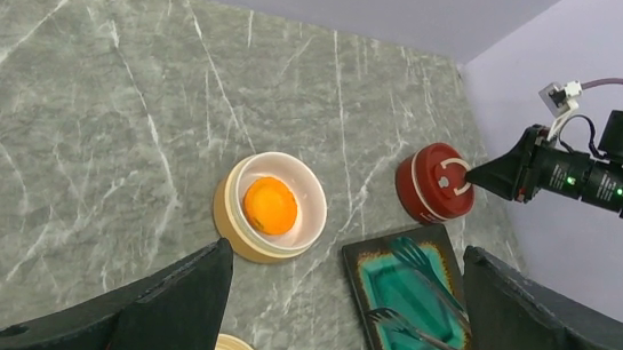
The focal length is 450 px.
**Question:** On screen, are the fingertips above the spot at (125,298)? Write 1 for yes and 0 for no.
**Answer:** 1

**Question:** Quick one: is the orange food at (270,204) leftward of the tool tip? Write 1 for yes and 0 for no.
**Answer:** 1

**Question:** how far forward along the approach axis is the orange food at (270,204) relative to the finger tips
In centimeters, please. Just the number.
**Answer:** 21.8

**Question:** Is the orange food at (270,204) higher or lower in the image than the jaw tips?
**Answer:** higher

